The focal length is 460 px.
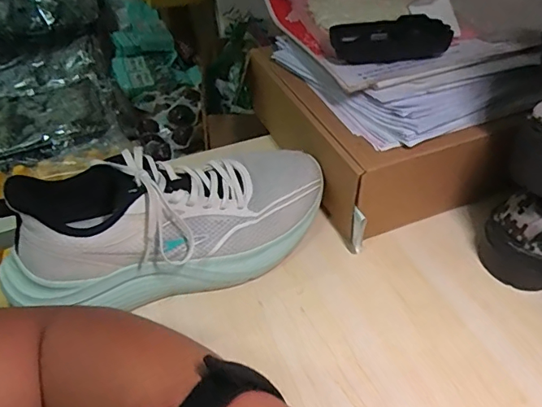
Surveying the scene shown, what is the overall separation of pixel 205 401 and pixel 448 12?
0.447 m

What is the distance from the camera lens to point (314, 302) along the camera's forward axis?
395 millimetres

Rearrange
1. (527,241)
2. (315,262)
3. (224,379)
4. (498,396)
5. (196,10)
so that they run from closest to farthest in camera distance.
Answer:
(224,379), (498,396), (527,241), (315,262), (196,10)

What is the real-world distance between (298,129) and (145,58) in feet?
3.342

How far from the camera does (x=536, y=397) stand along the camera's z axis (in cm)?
32.9

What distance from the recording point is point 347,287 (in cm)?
40.5

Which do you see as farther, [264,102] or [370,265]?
[264,102]

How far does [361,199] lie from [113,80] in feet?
3.732

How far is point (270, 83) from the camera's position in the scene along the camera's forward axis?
1.782 ft

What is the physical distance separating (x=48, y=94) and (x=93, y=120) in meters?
0.195

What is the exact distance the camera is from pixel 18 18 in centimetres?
139.0

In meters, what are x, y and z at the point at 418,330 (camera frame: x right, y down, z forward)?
(0.119, 0.101, 0.375)

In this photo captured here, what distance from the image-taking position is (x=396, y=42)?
0.467m

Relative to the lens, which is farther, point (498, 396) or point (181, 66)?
point (181, 66)

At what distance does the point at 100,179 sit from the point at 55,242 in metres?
0.067

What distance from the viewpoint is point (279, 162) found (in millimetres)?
434

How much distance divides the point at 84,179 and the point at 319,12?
0.330 meters

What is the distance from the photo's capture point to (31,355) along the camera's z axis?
0.255m

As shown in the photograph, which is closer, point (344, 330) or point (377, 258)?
point (344, 330)

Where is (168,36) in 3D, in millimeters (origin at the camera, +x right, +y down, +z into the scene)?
(-317, -516, 1432)

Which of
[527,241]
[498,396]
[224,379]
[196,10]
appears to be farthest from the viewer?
[196,10]

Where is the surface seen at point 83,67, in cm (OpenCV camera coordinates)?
(-53.4, -38.5, 131.3)

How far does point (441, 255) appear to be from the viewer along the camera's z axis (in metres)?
0.430
